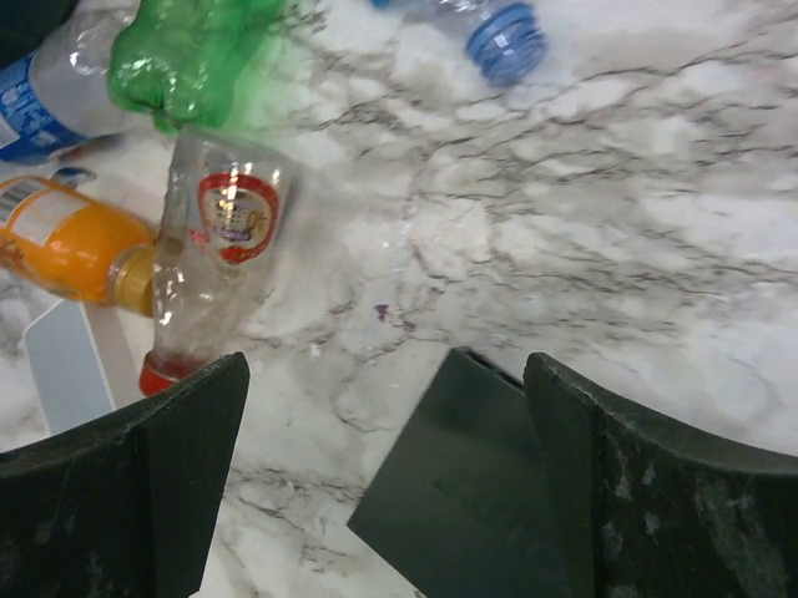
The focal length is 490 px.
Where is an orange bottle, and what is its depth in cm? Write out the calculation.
Pixel: (81, 248)
Edge pixels: (58, 294), (94, 200)
Apparent span = sqrt((94 - 58)^2 + (294 - 200)^2) = 101 px
True span: about 6.0 cm
Depth = focal length * true span / apparent span = 490 * 6.0 / 101 = 29.1 cm
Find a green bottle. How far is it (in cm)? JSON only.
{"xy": [178, 61], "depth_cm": 23.7}
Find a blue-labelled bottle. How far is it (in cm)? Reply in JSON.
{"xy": [500, 31], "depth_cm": 20.3}
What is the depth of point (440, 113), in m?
0.243
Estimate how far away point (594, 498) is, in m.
0.095
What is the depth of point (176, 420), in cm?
10.5
